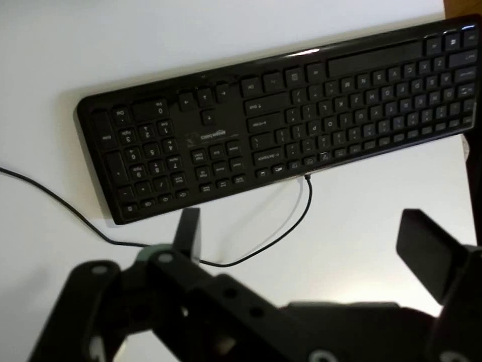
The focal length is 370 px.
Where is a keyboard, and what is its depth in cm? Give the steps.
Position in the image: (199, 136)
Opposite edges: (93, 162), (478, 78)
Apparent size = √((478 - 93)² + (162 - 78)²) = 394 px
Actual size ≈ 44.0 cm
Distance = focal length × actual size / apparent size = 370 × 44.0 / 394 = 41.3 cm
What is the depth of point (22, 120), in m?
0.350
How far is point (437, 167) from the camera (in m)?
0.483
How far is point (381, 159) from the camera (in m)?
0.460
